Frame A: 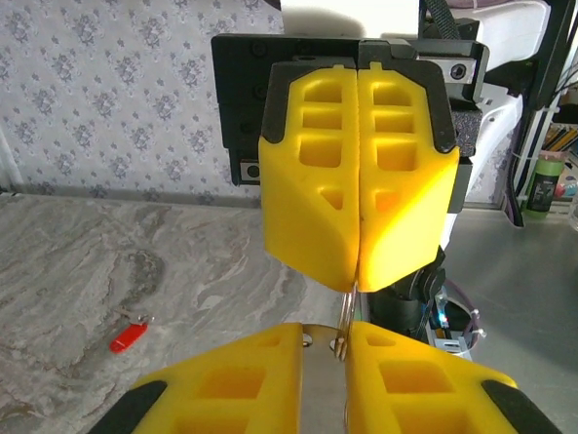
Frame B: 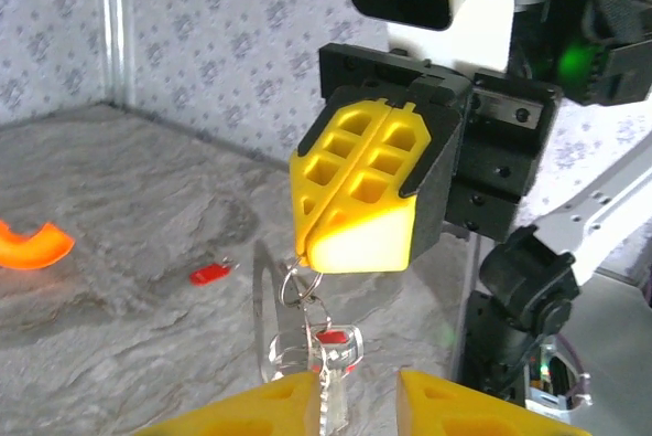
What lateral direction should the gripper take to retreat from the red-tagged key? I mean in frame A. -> Right.
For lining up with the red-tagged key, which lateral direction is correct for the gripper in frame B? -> Left.
